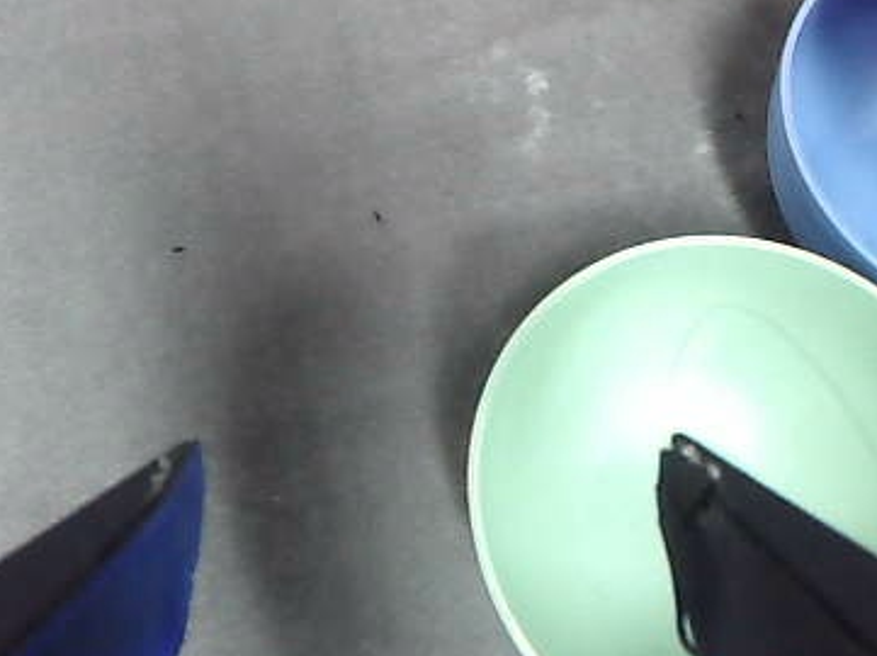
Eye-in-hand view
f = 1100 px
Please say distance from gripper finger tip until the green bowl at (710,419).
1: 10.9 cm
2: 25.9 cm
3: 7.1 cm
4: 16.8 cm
2
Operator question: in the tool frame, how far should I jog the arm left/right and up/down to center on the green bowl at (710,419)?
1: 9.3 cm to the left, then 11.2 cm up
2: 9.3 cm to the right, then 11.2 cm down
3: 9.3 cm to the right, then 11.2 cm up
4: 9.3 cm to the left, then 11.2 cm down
2
